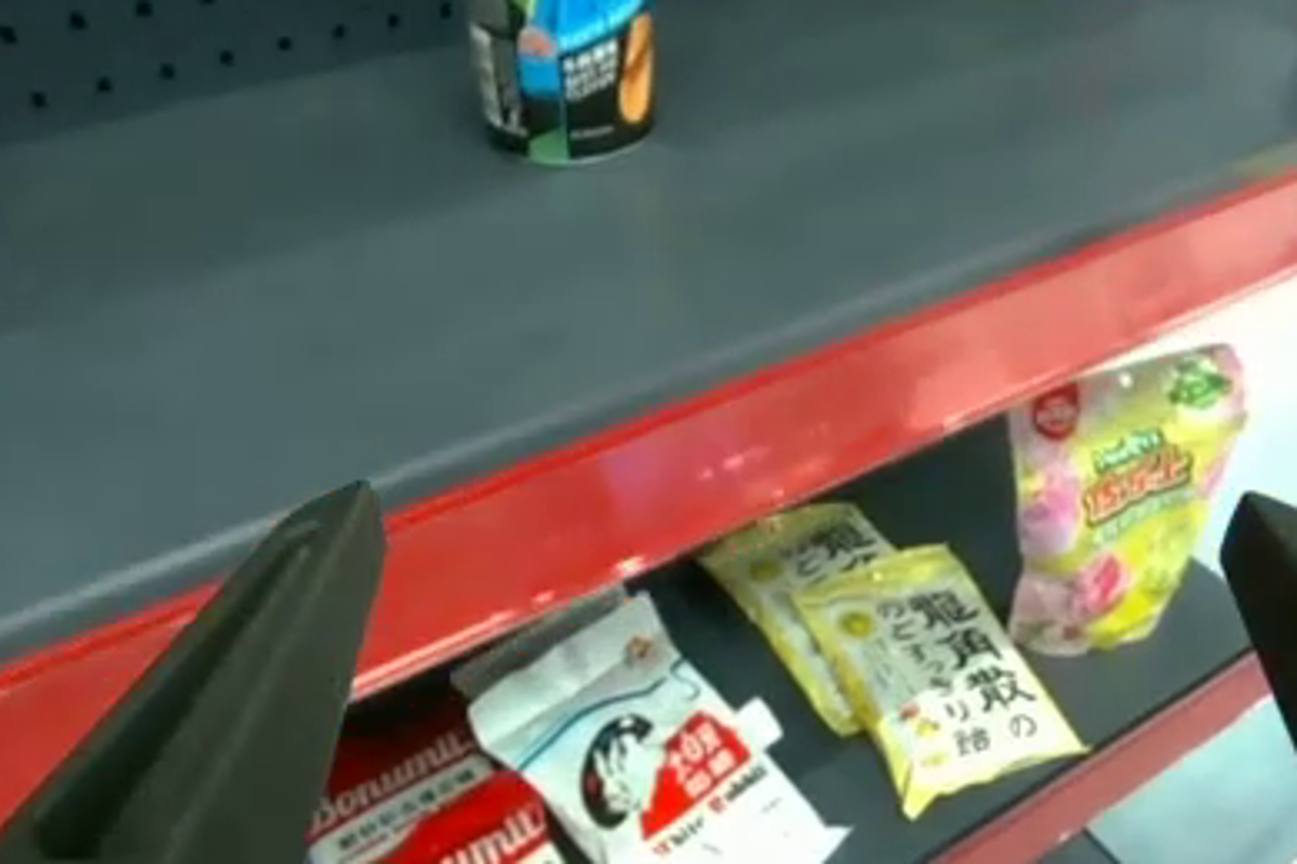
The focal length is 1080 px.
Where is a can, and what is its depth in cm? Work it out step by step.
Location: (565, 25)
Opposite edges: (473, 62), (650, 53)
Size in the image = sqrt((650 - 473)**2 + (62 - 53)**2) = 177 px
Actual size ~ 6.6 cm
Depth = focal length * actual size / size in the image = 1080 * 6.6 / 177 = 40.3 cm
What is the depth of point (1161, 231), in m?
0.367
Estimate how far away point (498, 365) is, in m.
0.307
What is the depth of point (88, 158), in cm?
42.7
